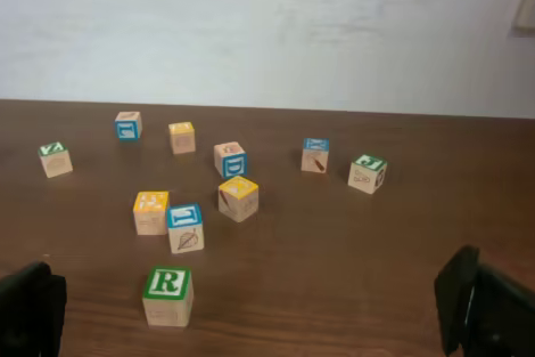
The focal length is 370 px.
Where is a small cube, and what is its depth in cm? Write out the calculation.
Pixel: (368, 170)
Endpoints: (361, 190), (373, 156)
Span in the image = sqrt((373 - 361)**2 + (190 - 156)**2) = 36 px
Actual span ~ 4.0 cm
Depth = focal length * actual span / span in the image = 370 * 4.0 / 36 = 41.1 cm
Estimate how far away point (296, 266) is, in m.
0.32
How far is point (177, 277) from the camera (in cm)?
27.3
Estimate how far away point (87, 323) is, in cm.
27.4
